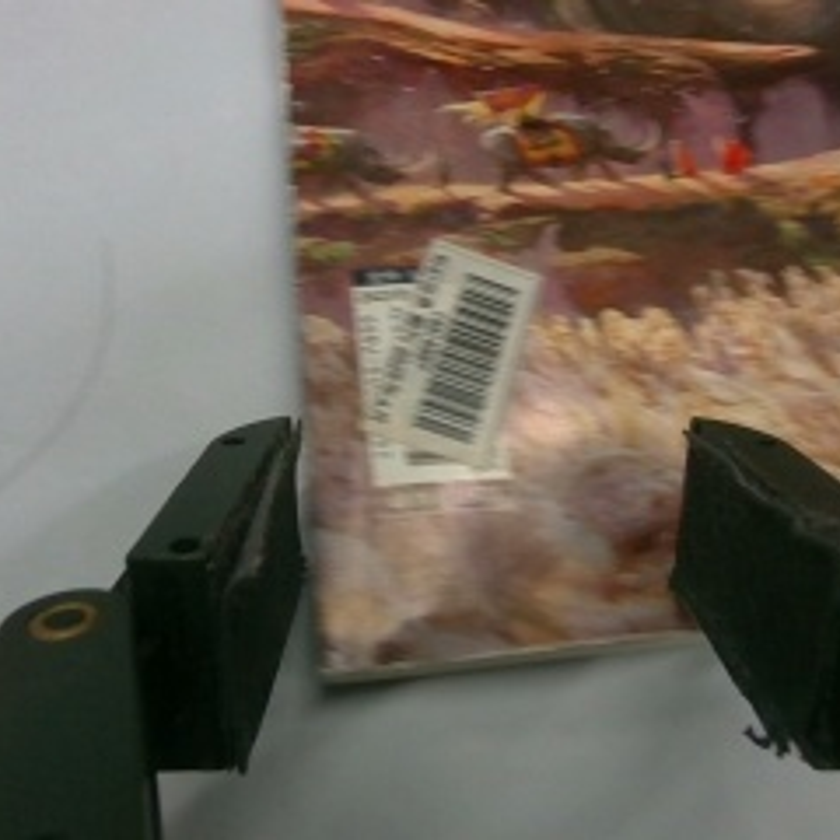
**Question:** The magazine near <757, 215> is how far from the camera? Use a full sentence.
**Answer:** The image puts the magazine near <757, 215> at a depth of 14.3 cm.

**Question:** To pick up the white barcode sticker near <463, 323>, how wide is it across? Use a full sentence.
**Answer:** From the image, the width of the white barcode sticker near <463, 323> is estimated at 1.8 cm.

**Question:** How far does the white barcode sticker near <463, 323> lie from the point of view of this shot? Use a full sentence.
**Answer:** The camera depth at the white barcode sticker near <463, 323> is 11.0 cm.

